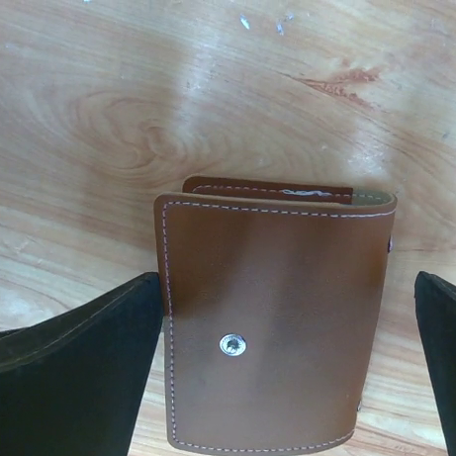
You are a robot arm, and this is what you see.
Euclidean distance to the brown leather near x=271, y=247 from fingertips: 22mm
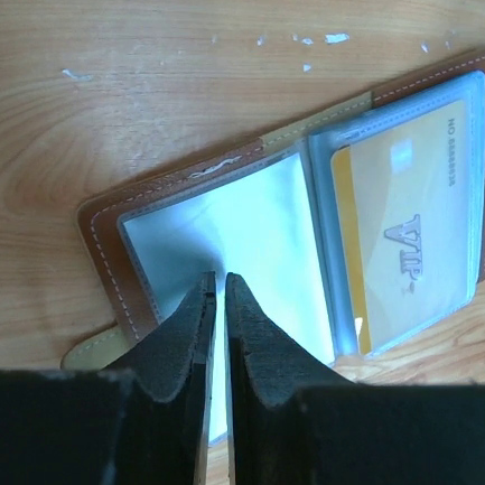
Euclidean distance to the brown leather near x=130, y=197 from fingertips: 38mm
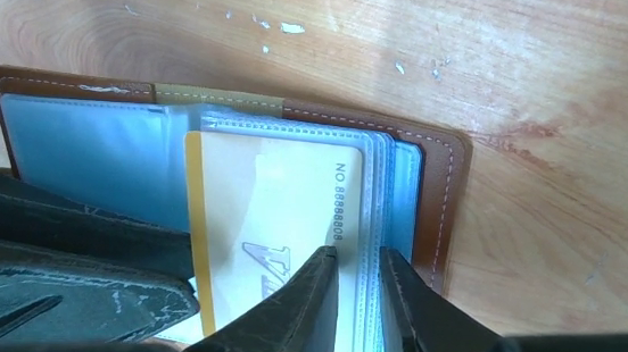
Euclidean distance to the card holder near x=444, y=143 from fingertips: 47mm
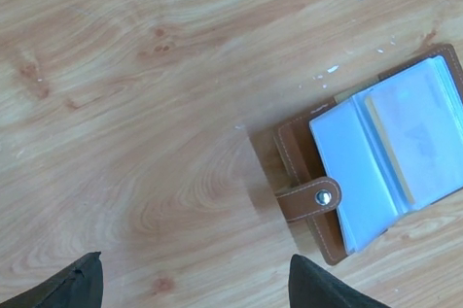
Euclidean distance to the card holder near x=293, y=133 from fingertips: 159mm
